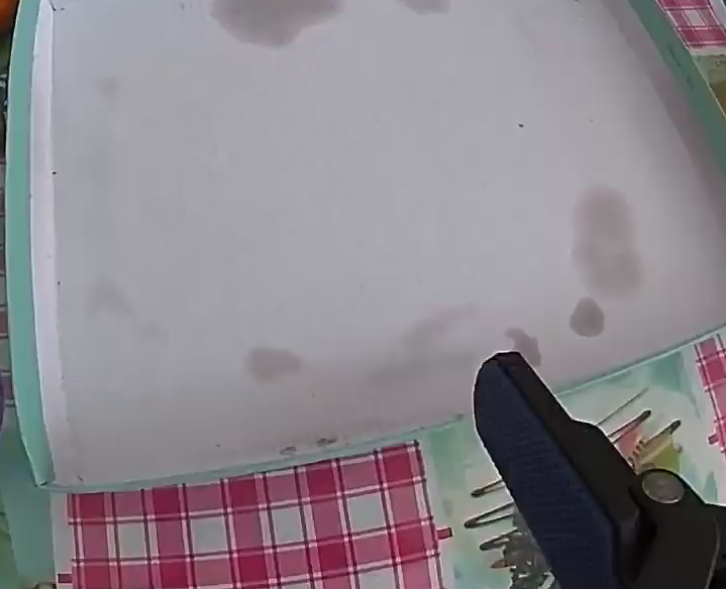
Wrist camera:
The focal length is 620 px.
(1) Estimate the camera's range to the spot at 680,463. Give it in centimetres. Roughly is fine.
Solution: About 22 cm from the camera.
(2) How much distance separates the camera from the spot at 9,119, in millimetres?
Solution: Close to 202 mm.
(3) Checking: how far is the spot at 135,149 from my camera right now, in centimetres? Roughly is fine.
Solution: Estimated at 24 cm.
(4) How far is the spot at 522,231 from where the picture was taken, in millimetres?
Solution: Roughly 243 mm from the viewpoint.
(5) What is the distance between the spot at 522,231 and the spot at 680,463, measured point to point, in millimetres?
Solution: That's roughly 117 mm.
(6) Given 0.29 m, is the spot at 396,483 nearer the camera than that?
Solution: yes
